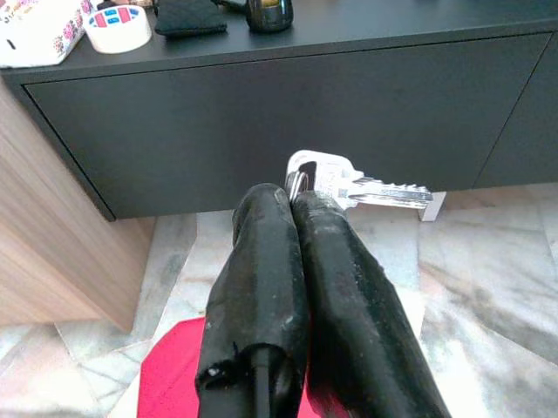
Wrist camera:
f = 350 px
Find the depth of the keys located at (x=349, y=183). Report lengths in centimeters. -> approx. 10.9 centimeters
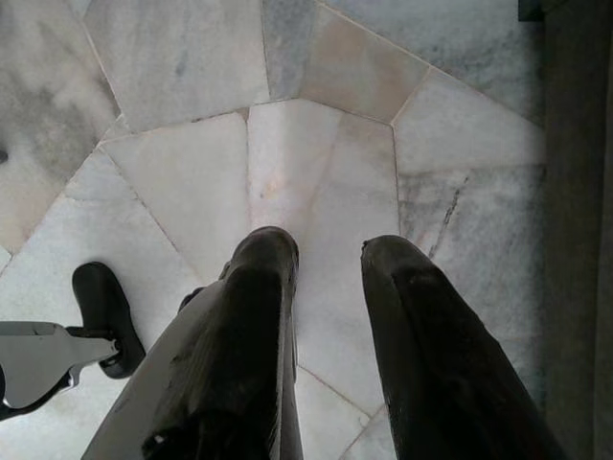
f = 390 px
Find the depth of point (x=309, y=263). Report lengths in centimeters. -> approx. 65.1 centimeters
